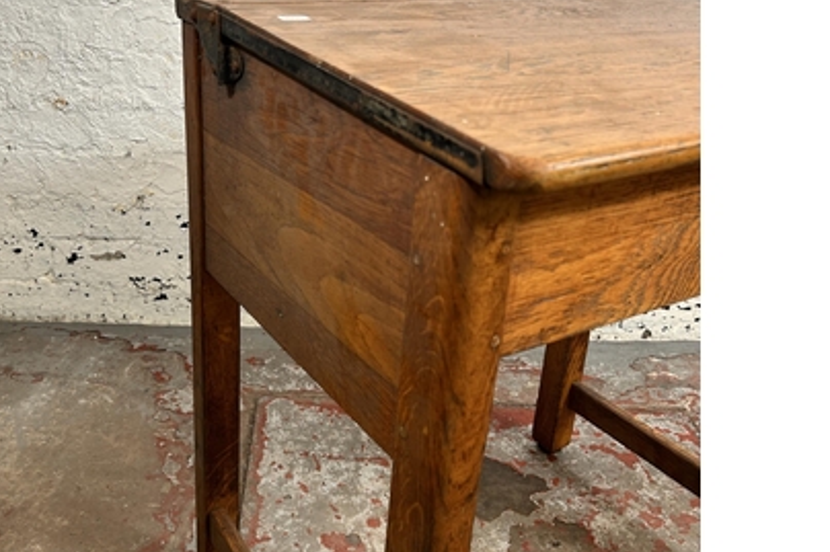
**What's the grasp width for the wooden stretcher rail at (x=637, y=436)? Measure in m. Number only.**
0.036

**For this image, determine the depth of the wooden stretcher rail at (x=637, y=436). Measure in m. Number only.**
1.678

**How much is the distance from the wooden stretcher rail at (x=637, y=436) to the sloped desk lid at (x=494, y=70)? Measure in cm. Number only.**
78.1

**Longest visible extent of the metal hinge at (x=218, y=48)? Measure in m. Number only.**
0.085

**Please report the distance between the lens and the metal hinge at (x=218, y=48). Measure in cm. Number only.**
121.3

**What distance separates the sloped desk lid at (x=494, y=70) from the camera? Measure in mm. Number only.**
1066

